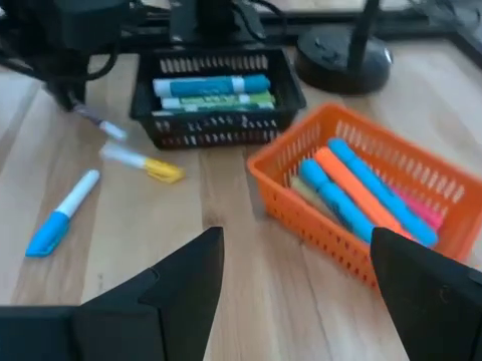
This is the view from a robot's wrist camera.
Input: Length of the black bin at (207, 128)? Give it in metres. Tell me briefly.
Output: I'd guess 0.157 meters.
Input: what is distance of the blue cap at (50, 234) to the camera
Give it in metres. Tell me briefly.
Output: Its depth is about 0.244 meters.
